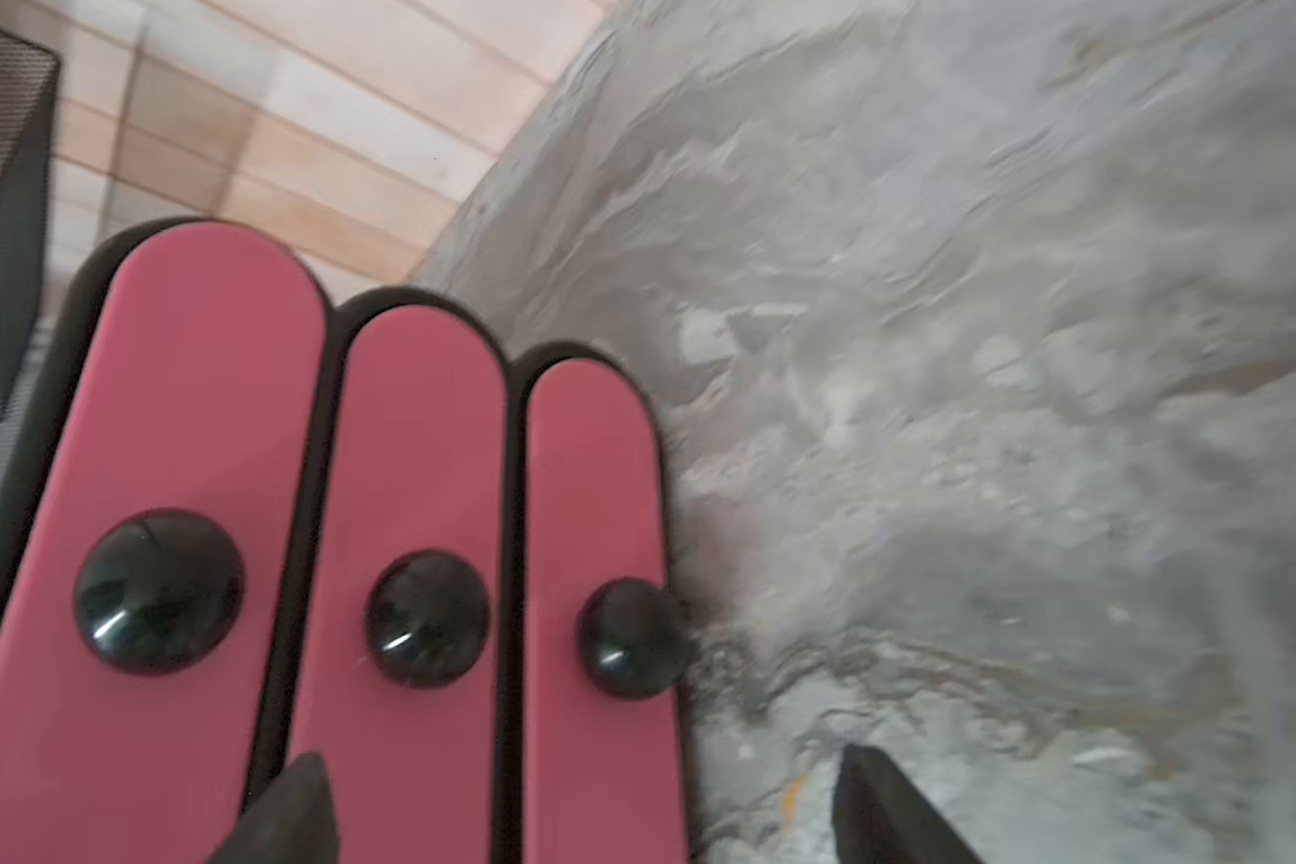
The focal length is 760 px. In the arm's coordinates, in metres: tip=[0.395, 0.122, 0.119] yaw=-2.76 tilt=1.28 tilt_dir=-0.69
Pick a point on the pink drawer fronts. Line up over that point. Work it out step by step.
Pink drawer fronts: pixel (422, 518)
Going straight down, the gripper lands at: (1073, 819)
Gap right in the image ≈ -0.097 m
Gap up in the image ≈ 0.065 m
Image right, in the arm's axes = (cos(yaw), sin(yaw)) = (cos(-2.76), sin(-2.76)) = (-0.928, -0.372)
Image up, in the arm's axes = (-sin(yaw), cos(yaw)) = (0.372, -0.928)
Move = gap right · image right + gap up · image up = -0.097 · (-0.928, -0.372) + 0.065 · (0.372, -0.928) = (0.114, -0.024) m
New position = tip + move = (0.395, 0.122) + (0.114, -0.024) = (0.509, 0.098) m
Length of the move = √(0.114² + (-0.024)²) = 0.116 m
Lined up already (within 0.02 m)? 0.116 ≥ 0.02, so no
